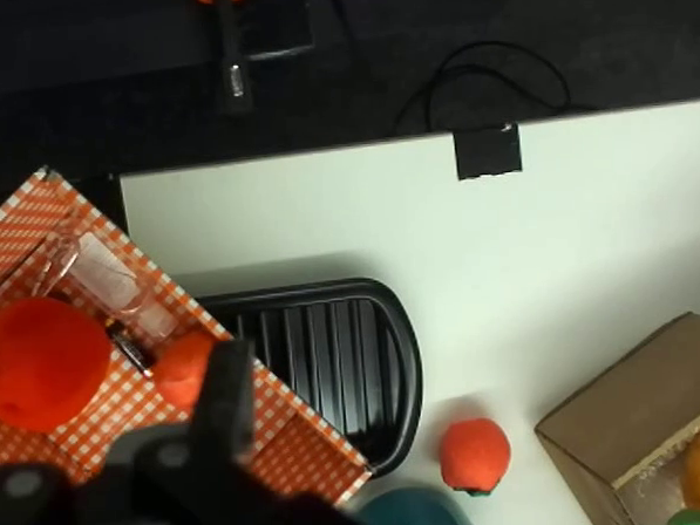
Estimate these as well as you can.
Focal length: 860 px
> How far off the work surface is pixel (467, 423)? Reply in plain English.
It's 0.032 meters up.
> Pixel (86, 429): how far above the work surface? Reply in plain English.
Its height is 0.037 meters.
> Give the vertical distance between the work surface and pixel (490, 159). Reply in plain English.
Its height is 0.000 meters.
